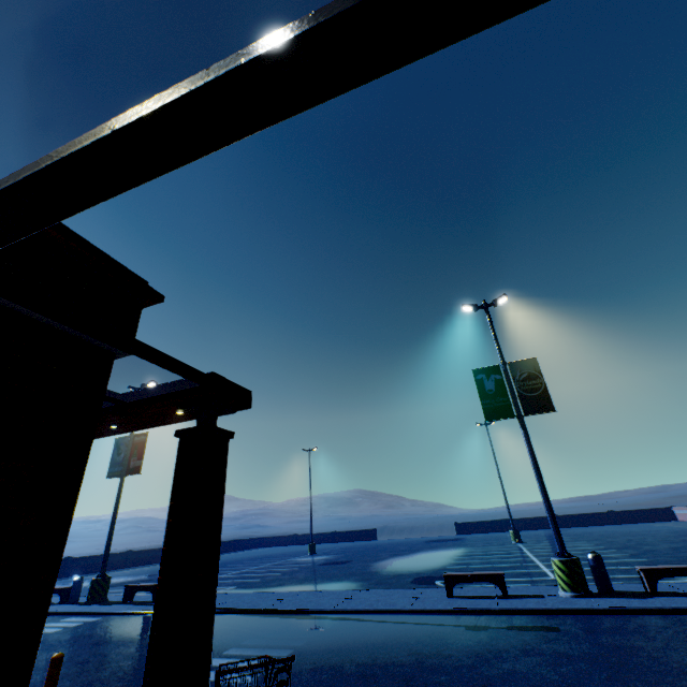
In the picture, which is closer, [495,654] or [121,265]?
[121,265]

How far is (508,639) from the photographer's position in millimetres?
7070

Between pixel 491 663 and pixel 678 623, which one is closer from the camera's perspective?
pixel 491 663

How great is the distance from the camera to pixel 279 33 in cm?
137

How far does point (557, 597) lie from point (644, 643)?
3.57 meters

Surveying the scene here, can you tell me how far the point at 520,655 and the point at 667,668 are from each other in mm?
2124

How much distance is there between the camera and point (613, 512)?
4128 cm

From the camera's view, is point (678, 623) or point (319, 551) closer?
point (678, 623)

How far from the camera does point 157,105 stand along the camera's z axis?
151cm

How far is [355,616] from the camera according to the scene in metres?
9.70

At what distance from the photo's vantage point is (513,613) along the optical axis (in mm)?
8695

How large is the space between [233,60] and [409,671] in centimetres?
836

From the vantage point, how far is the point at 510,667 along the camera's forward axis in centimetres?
580

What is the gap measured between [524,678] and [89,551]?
53.9 meters

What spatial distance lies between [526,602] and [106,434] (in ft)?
36.4

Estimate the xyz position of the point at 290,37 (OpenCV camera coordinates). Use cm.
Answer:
(-20, -118, 132)

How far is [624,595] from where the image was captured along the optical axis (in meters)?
9.20

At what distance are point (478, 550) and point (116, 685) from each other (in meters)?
24.6

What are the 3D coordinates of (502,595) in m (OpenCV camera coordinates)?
(4.66, 7.35, 10.03)

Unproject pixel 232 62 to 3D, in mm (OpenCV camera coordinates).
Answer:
(-458, -1158, 1417)

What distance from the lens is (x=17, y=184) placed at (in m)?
1.75

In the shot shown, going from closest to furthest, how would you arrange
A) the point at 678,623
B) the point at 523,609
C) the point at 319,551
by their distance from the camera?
the point at 678,623 → the point at 523,609 → the point at 319,551

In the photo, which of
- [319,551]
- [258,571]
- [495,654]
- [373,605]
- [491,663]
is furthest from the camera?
[319,551]
